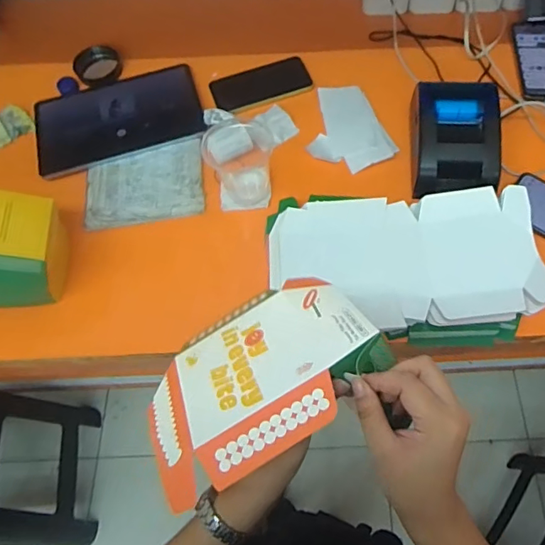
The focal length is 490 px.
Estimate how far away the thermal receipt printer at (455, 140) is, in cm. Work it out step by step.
Edges: (455, 82), (455, 191)
Actual size across the view ~ 14.9 cm
Apparent size = 191 - 82 = 109 px
Distance from the camera = focal length * actual size / apparent size = 490 * 14.9 / 109 = 67.0 cm
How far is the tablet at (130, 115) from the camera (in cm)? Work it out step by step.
Edges: (35, 142), (200, 99)
Actual size across the view ~ 26.3 cm
Apparent size = sqrt((200 - 35)**2 + (142 - 99)**2) = 171 px
Distance from the camera = focal length * actual size / apparent size = 490 * 26.3 / 171 = 75.4 cm
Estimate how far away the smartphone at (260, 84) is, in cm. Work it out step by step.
Edges: (213, 100), (308, 71)
Actual size across the view ~ 16.1 cm
Apparent size = sqrt((308 - 213)**2 + (100 - 71)**2) = 99 px
Distance from the camera = focal length * actual size / apparent size = 490 * 16.1 / 99 = 79.7 cm
